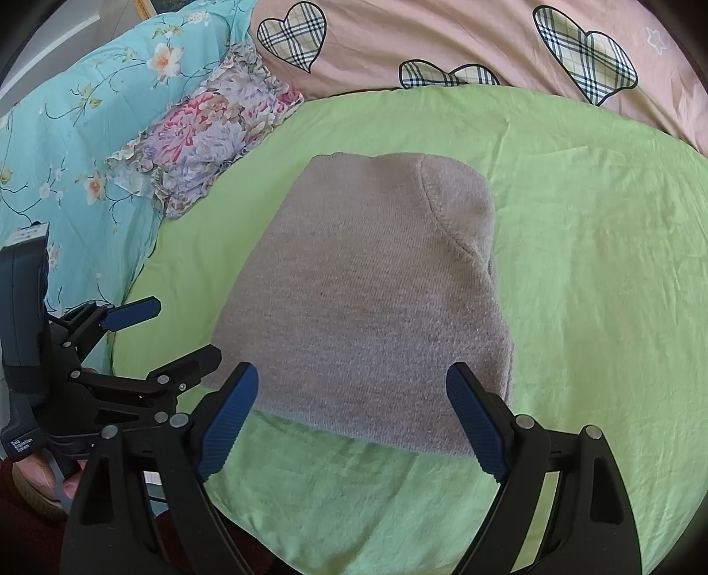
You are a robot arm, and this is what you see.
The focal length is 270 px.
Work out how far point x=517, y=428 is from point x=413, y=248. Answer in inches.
Around 6.2 inches, point to point.
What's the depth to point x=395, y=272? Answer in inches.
Looks like 7.8 inches.
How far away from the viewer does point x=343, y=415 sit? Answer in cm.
Close to 17.5 centimeters.
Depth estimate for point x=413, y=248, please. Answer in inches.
The depth is 8.1 inches.
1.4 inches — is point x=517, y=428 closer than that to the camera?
Nope.
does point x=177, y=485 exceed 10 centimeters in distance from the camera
Nope.
